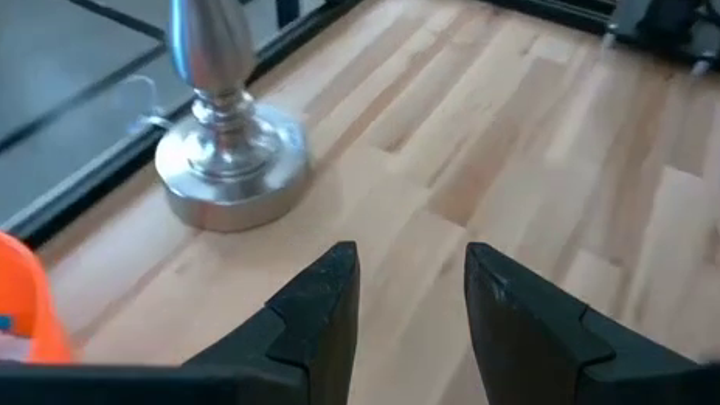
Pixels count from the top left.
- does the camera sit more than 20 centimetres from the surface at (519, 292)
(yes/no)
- no
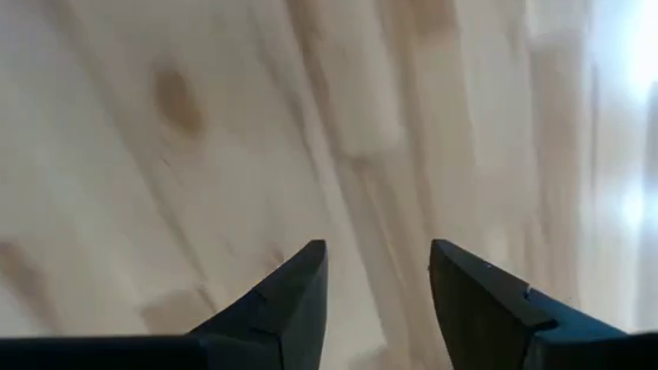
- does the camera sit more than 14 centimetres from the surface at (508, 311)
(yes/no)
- no
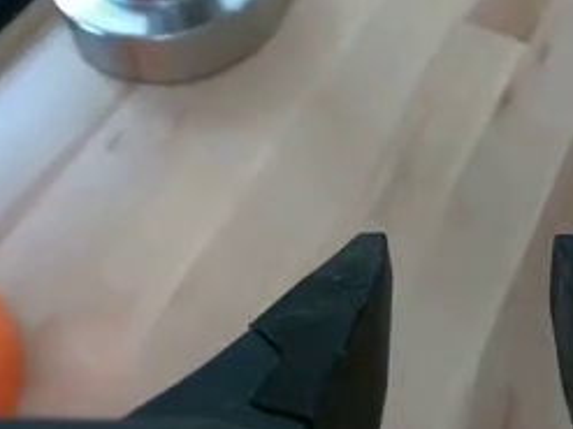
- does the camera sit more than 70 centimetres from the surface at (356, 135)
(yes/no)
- no
